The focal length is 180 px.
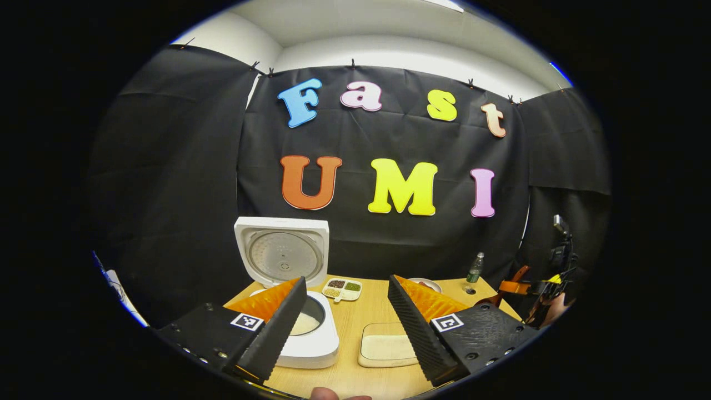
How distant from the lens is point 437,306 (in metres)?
0.085

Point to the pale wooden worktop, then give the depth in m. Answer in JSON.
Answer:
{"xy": [355, 328], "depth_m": 0.419}

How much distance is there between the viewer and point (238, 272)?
756mm

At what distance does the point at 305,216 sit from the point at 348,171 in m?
0.321

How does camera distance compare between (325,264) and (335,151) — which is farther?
(335,151)

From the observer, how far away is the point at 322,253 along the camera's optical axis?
1.332 feet

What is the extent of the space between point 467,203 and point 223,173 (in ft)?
3.975

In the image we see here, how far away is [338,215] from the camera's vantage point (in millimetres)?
835

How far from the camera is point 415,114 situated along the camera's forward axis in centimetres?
75.9

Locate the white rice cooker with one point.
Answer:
[311,339]

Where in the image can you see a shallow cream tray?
(386, 348)

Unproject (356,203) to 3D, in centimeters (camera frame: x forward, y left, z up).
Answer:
(83.2, -0.4, 0.0)

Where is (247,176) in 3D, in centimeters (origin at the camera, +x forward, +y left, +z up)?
(78.7, 56.0, 16.0)

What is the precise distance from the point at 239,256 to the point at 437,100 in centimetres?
143.4

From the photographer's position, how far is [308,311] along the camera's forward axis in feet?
1.385

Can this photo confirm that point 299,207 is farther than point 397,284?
Yes

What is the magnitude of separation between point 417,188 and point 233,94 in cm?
113.2

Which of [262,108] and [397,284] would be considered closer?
[397,284]

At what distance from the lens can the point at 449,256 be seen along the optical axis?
792 mm

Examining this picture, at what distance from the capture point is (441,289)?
604mm
